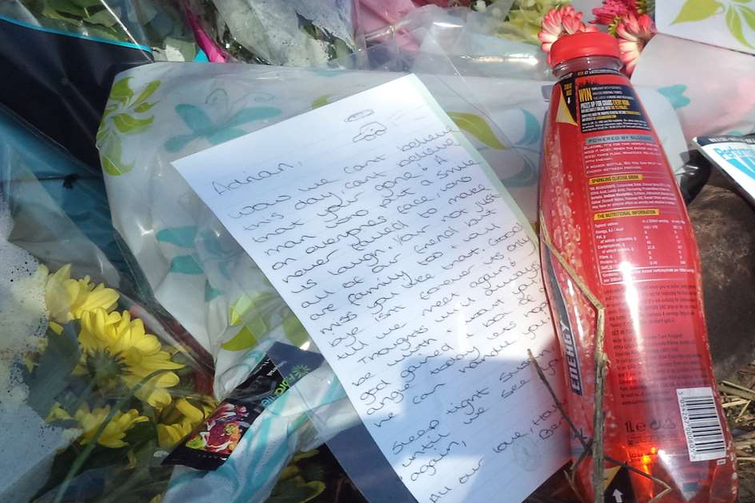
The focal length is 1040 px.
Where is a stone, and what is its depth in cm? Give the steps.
Pixel: (738, 277)
Edges: (721, 174), (751, 360)
Size in the image = √((751 − 721)² + (360 − 174)²) = 188 px
Real size ≈ 12.7 cm
Distance from the camera = focal length × real size ÷ size in the image = 1040 × 12.7 ÷ 188 = 70.3 cm
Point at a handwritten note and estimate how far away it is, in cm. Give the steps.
Pixel: (403, 291)
Edges: (302, 116), (523, 498)
Size in the image = √((523 − 302)² + (498 − 116)²) = 441 px
Real size ≈ 25.1 cm
Distance from the camera = focal length × real size ÷ size in the image = 1040 × 25.1 ÷ 441 = 59.2 cm
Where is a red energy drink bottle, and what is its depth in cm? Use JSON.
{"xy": [631, 285], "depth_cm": 56.4}
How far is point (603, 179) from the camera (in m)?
0.585
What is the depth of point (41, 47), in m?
0.663
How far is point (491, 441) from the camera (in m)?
0.563
